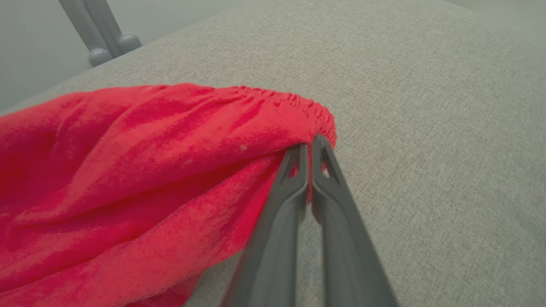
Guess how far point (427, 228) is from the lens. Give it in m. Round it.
approx. 0.17 metres

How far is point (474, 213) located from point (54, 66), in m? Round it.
approx. 0.68 metres

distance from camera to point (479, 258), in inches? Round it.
approx. 6 inches

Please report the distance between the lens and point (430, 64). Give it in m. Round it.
approx. 0.28 metres

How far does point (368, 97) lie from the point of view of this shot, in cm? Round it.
approx. 24 centimetres

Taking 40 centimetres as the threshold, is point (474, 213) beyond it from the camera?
nope

